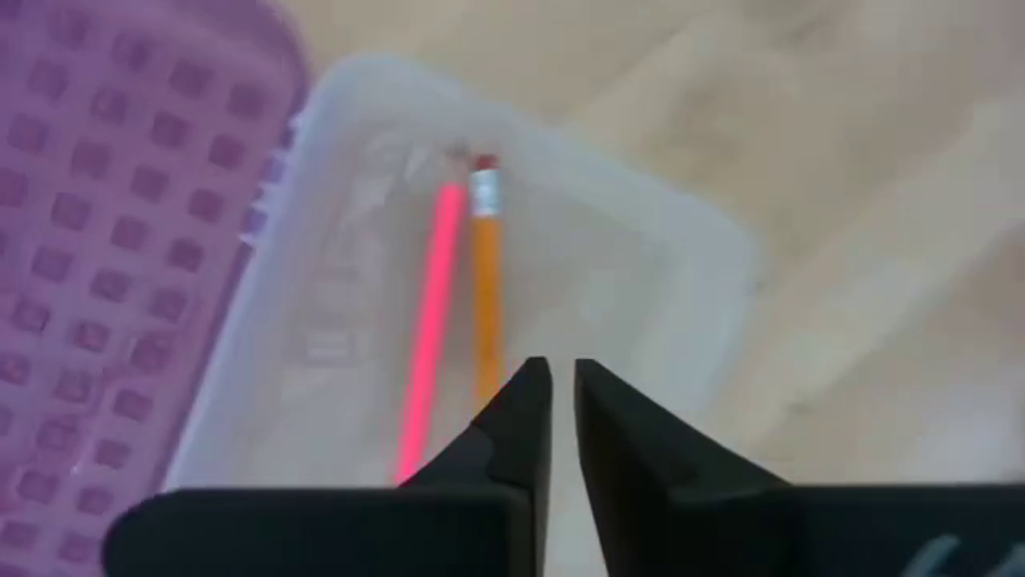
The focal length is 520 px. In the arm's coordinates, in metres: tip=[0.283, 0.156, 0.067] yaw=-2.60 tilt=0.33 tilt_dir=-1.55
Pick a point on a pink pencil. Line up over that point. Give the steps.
Pink pencil: at (428, 342)
Where the gripper would land: (513, 336)
Error right in the image ≈ -0.028 m
Error up in the image ≈ 0.000 m
Image right, in the arm's axes = (cos(yaw), sin(yaw)) = (cos(-2.60), sin(-2.60)) = (-0.857, -0.516)
Image up, in the arm's axes = (-sin(yaw), cos(yaw)) = (0.516, -0.857)
Move = error right * image right + error up * image up = -0.028 * (-0.857, -0.516) + 0.000 * (0.516, -0.857) = (0.024, 0.014) m
New position = tip + move = (0.283, 0.156) + (0.024, 0.014) = (0.307, 0.170) m
Distance to move = sqrt(0.024^2 + 0.014^2) = 0.028 m
Lined up before moving (within 0.02 m)? 0.028 >= 0.02, so no
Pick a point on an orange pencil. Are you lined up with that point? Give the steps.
Orange pencil: at (486, 197)
Where the gripper would land: (513, 336)
Error right in the image ≈ -0.010 m
Error up in the image ≈ 0.046 m
Image right, in the arm's axes = (cos(yaw), sin(yaw)) = (cos(-2.60), sin(-2.60)) = (-0.857, -0.516)
Image up, in the arm's axes = (-sin(yaw), cos(yaw)) = (0.516, -0.857)
Move = error right * image right + error up * image up = -0.010 * (-0.857, -0.516) + 0.046 * (0.516, -0.857) = (0.032, -0.034) m
New position = tip + move = (0.283, 0.156) + (0.032, -0.034) = (0.315, 0.122) m
Distance to move = sqrt(0.032^2 + (-0.034)^2) = 0.047 m
Lined up (within 0.02 m)? 0.047 >= 0.02, so no
